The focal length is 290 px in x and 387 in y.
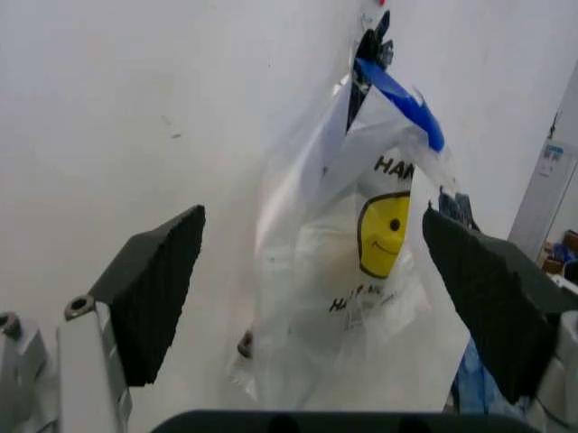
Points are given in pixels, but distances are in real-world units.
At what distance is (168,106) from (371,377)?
566mm

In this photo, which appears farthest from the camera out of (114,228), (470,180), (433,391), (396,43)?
(433,391)

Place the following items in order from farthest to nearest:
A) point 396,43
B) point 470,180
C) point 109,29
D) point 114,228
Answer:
point 470,180 → point 396,43 → point 114,228 → point 109,29

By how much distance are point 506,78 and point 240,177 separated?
0.526 metres

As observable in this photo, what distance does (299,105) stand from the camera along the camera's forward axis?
17.43 inches

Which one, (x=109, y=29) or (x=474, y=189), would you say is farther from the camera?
(x=474, y=189)

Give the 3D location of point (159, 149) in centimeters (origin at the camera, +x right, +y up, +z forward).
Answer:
(-17.2, 7.2, 39.9)

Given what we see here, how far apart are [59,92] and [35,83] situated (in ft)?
0.075

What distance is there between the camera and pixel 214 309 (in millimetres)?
473

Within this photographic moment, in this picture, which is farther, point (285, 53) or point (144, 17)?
point (285, 53)

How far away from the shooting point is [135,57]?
0.364m

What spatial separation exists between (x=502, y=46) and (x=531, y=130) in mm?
171

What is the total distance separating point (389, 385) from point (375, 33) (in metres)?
0.555

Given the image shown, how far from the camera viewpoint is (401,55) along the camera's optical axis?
0.475 meters

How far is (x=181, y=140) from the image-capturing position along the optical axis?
404 mm

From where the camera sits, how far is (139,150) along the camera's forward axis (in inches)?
15.40

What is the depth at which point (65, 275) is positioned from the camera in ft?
1.311

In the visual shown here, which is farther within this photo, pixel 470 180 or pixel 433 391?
pixel 433 391

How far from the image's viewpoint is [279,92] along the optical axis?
16.90 inches

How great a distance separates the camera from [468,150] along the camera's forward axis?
0.569 metres

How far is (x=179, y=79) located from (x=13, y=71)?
0.178 metres

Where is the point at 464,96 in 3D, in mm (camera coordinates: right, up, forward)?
(330, 170, 534)

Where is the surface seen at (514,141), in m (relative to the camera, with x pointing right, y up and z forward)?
(0.476, 0.123, 0.601)
